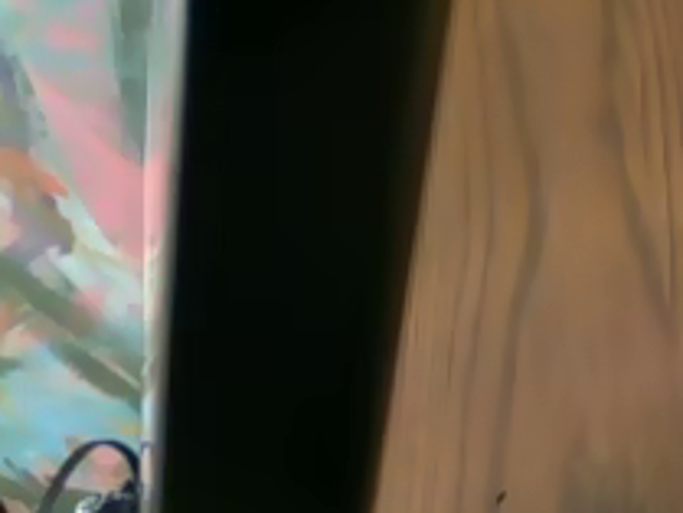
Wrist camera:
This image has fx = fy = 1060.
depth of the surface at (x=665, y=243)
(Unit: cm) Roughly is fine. Its depth is about 42 cm.
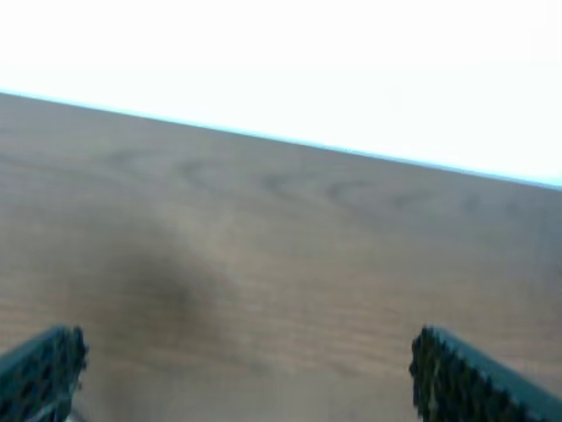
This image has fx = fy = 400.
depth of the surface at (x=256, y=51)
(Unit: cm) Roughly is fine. Its depth is about 49 cm.
